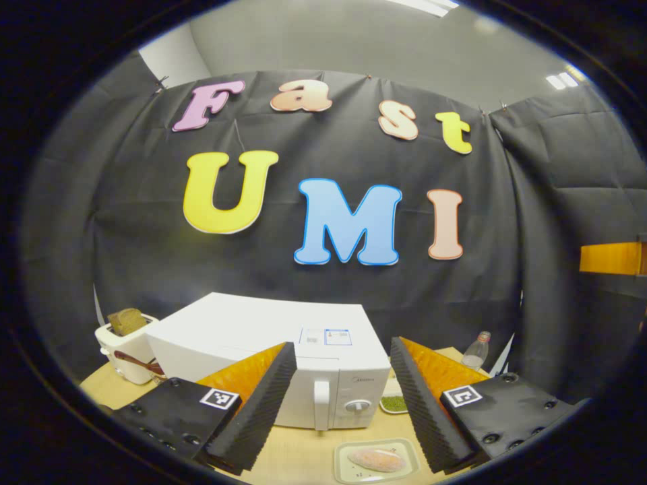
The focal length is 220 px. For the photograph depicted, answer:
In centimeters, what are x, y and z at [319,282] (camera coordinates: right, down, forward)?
(-1.3, 15.1, 70.3)

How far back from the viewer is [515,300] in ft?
2.310

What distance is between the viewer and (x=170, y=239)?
0.623 metres

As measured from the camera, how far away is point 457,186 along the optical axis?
2.485 feet

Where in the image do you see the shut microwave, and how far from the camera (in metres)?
(306, 384), 0.256 metres

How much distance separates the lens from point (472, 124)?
76.5 cm

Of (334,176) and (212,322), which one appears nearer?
(212,322)

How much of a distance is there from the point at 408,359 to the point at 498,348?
1164 millimetres

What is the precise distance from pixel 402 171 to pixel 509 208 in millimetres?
612

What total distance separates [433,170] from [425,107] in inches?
16.36

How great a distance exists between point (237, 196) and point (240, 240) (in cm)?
16.9

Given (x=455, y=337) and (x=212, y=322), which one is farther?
(x=455, y=337)

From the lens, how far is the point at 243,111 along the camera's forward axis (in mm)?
676

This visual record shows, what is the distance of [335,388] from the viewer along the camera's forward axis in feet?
0.842

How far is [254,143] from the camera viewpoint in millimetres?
682

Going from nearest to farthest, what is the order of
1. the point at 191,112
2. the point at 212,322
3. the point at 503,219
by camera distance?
the point at 212,322 < the point at 191,112 < the point at 503,219

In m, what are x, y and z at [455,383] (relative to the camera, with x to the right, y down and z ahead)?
(0.059, 0.074, 0.064)

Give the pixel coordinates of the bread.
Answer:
(377, 459)

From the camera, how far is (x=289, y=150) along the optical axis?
69.5 centimetres
